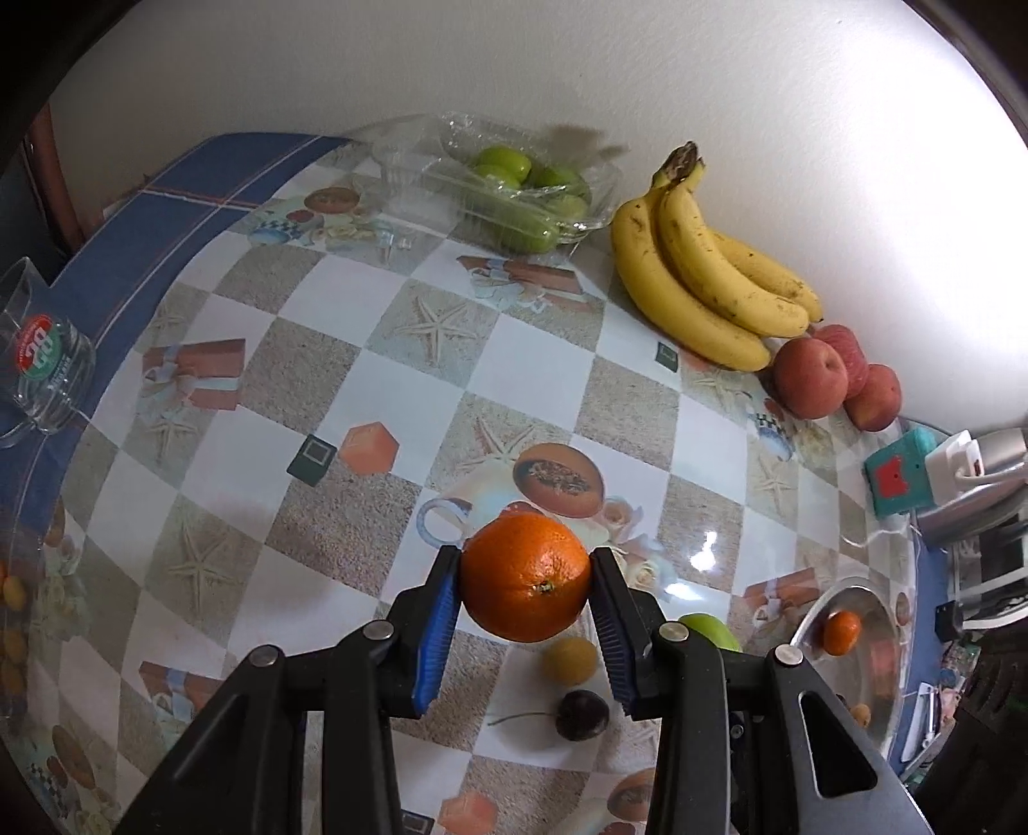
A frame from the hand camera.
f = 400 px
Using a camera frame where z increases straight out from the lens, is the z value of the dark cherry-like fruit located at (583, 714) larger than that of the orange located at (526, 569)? yes
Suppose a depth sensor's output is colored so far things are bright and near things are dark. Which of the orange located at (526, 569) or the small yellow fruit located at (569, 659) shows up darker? the orange
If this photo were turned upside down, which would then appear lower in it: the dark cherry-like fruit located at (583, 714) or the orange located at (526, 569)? the orange
